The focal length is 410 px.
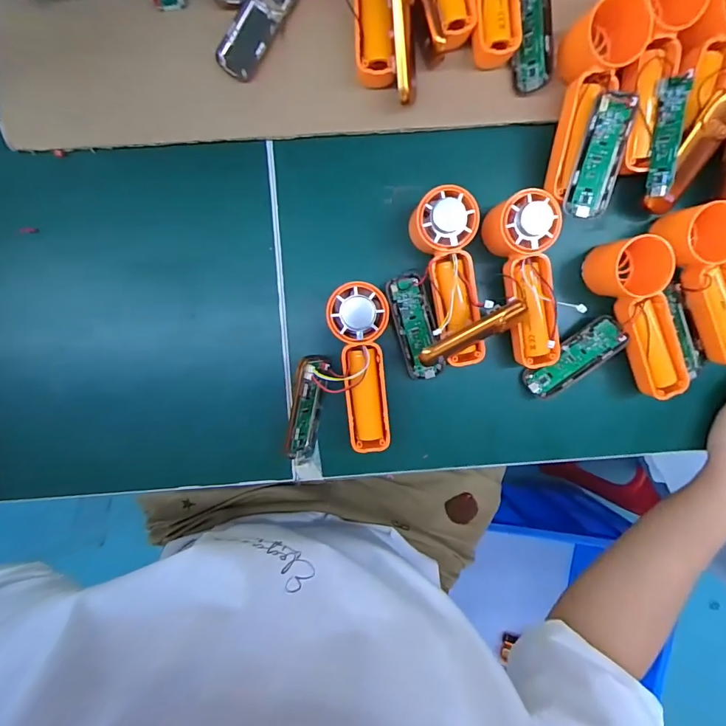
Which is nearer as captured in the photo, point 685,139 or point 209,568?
point 209,568

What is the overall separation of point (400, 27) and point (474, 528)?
492 millimetres

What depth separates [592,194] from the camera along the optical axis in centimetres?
30.1

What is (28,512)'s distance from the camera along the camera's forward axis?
370 millimetres

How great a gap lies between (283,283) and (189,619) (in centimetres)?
23.2

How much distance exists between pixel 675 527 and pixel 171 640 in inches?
15.04

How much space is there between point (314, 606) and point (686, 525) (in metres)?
0.307

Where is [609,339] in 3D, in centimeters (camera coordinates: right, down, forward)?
(19.5, -1.8, 32.6)

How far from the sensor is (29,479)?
44.5 centimetres

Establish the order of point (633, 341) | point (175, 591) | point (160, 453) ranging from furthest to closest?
1. point (160, 453)
2. point (633, 341)
3. point (175, 591)

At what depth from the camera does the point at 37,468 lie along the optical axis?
0.453m

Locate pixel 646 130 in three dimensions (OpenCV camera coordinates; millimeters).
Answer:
(210, -172, 304)

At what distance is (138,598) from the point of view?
0.215 m

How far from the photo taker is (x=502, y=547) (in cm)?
82.0

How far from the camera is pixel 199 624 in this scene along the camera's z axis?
8.75 inches

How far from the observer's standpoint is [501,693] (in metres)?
0.262

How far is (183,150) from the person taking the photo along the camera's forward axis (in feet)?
1.138

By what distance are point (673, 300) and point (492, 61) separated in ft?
0.777

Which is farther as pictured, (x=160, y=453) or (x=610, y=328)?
(x=160, y=453)

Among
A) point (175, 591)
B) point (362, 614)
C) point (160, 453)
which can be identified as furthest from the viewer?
point (160, 453)

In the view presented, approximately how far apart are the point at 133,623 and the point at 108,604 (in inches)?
0.65

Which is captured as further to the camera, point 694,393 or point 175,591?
point 694,393

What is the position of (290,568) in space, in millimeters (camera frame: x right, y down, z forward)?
(-50, 142, 284)
